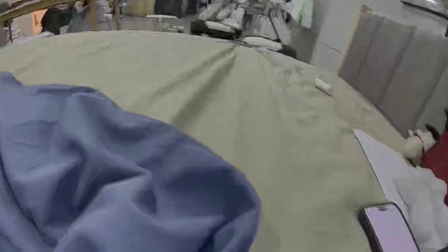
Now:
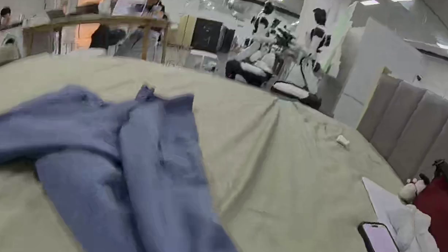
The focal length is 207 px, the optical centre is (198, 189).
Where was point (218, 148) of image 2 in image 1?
[124, 112]
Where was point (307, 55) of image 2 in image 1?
[275, 6]
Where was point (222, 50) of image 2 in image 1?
[189, 14]
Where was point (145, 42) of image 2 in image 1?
[93, 15]
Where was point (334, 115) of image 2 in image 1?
[310, 63]
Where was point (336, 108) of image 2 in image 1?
[313, 58]
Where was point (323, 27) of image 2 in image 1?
out of view
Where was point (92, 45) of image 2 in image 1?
[43, 30]
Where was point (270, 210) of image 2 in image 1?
hidden
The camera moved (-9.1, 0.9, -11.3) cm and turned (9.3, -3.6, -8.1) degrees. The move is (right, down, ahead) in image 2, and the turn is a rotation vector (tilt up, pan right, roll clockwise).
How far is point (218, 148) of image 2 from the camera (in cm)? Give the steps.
Match in image 1: (124, 112)
Lens distortion: too large to triangulate
Depth by eye ≈ 34.0 cm
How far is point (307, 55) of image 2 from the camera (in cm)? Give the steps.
Match in image 1: (275, 6)
Lens distortion: too large to triangulate
Depth by eye ≈ 197.4 cm
